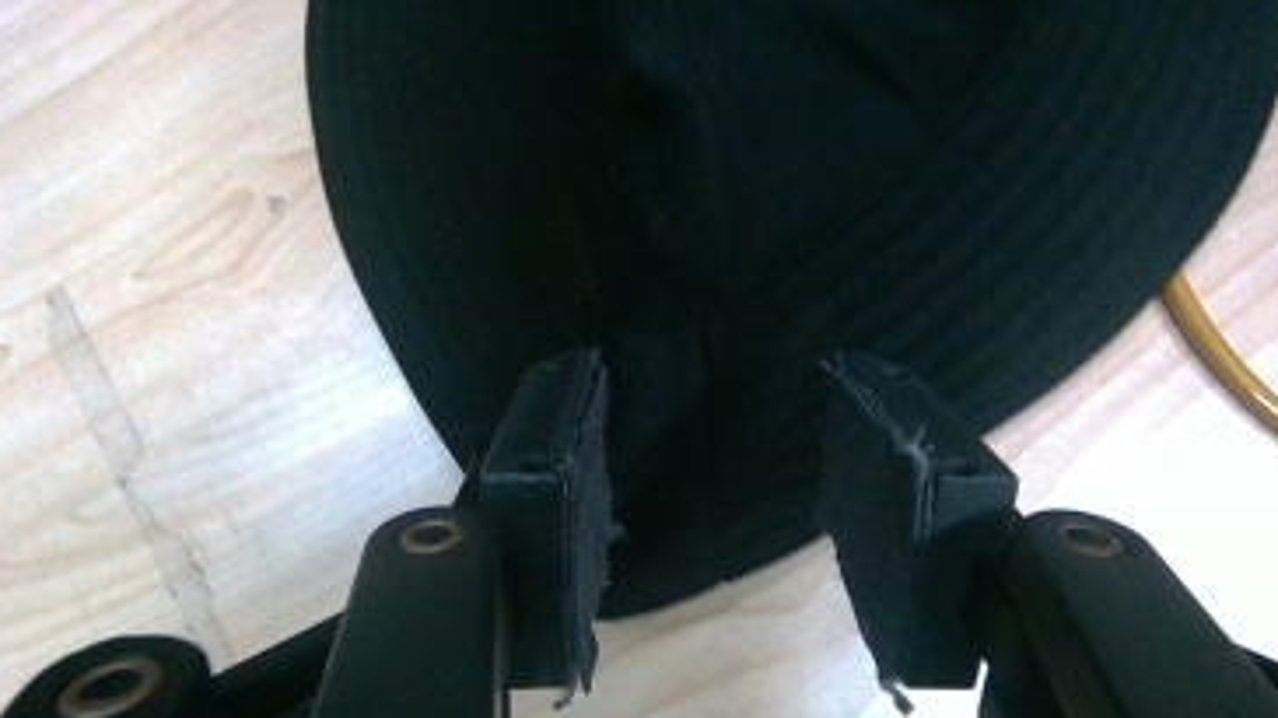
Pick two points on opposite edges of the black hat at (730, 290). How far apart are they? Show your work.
Physical size ≈ 18.3 cm
Endpoints: (365, 290), (1153, 290)
Size in the image = 1153 - 365 = 788 px
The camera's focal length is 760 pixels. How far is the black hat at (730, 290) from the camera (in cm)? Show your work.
Depth = focal length · physical size / size in the image = 760 · 18.3 / 788 = 17.6 cm
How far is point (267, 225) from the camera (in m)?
0.201
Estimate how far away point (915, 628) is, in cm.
7.8
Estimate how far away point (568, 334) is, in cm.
17.4
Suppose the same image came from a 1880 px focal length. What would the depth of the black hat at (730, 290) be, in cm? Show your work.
Depth = focal length · physical size / size in the image = 1880 · 18.3 / 788 = 43.7 cm
